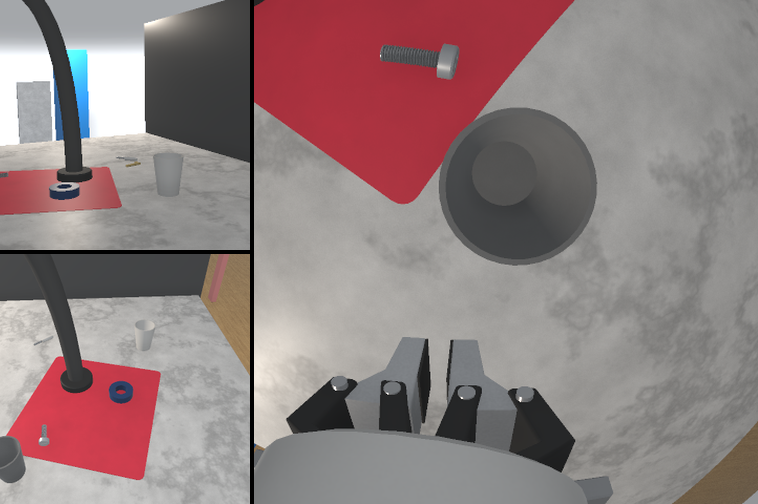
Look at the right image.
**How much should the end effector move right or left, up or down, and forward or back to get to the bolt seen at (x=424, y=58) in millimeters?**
Left: 19 millimeters, up: 125 millimeters, forward: 114 millimeters.

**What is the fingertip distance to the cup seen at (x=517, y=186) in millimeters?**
138 millimeters.

